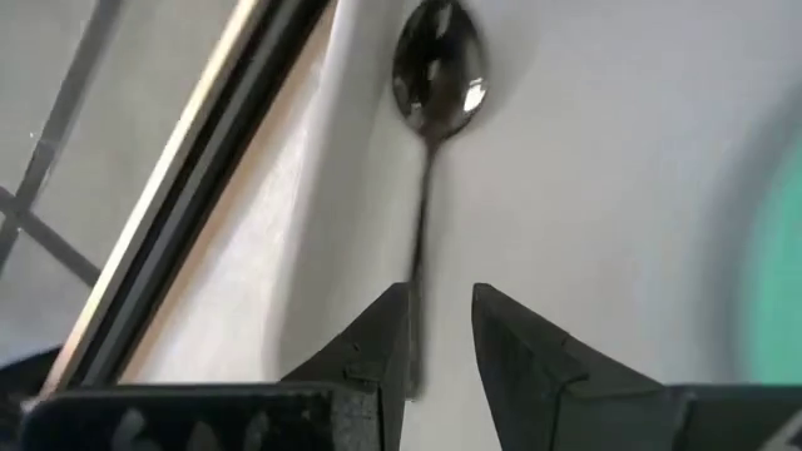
> how far is the hand from the spoon @ (436, 75) at the finger tips
(Unit: cm)
11.2 cm
